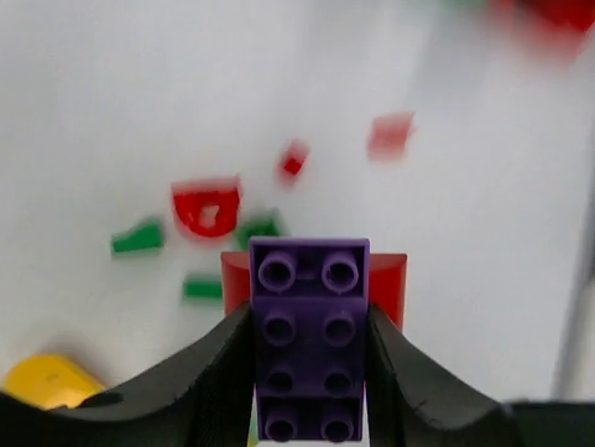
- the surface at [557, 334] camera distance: 49 centimeters.
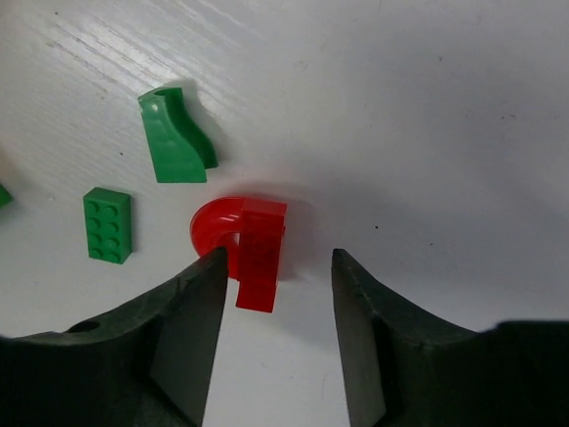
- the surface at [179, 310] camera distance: 9 centimeters.
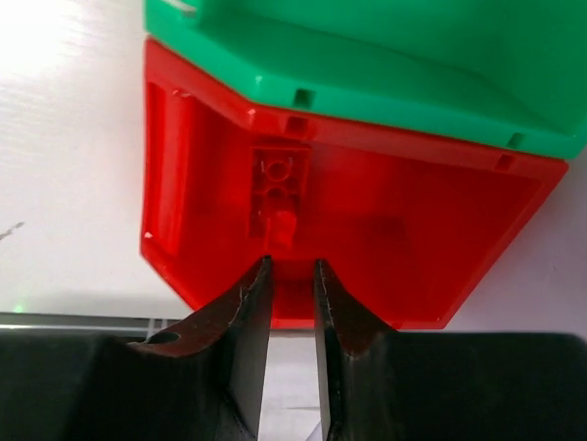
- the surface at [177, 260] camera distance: 21 centimeters.
